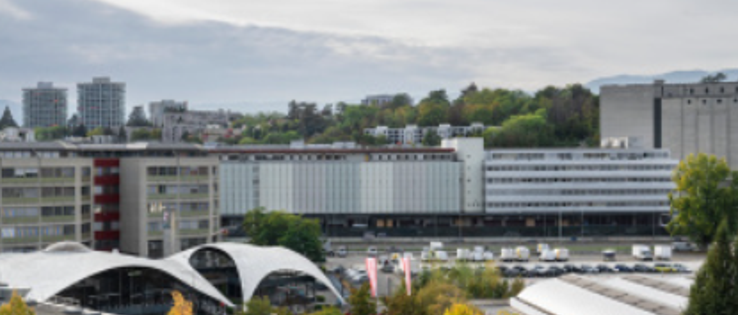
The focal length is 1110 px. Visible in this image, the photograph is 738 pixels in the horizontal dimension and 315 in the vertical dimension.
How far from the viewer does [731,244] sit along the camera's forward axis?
148 feet

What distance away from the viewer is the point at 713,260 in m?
43.6

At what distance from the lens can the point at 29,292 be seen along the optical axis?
78002 millimetres

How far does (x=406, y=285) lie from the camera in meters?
73.9

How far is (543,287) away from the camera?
246 ft

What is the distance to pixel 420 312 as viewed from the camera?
72082mm

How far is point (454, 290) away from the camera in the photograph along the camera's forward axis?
78.3 metres

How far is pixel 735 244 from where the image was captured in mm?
43724
